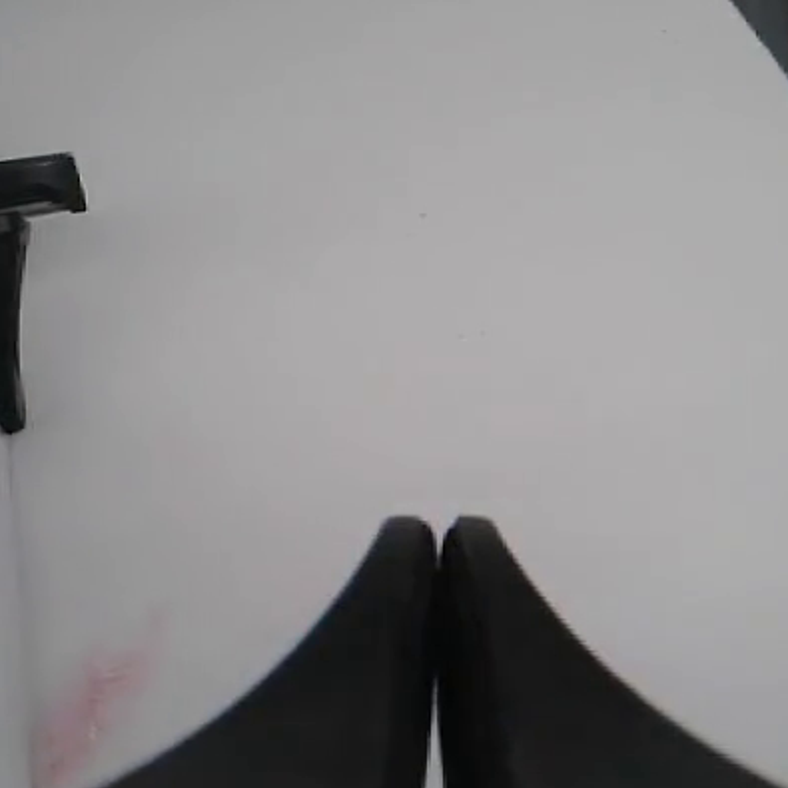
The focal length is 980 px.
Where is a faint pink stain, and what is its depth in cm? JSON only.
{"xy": [110, 683], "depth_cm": 32.8}
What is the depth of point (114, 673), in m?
0.330
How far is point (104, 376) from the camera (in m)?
0.389
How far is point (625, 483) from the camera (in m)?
0.388
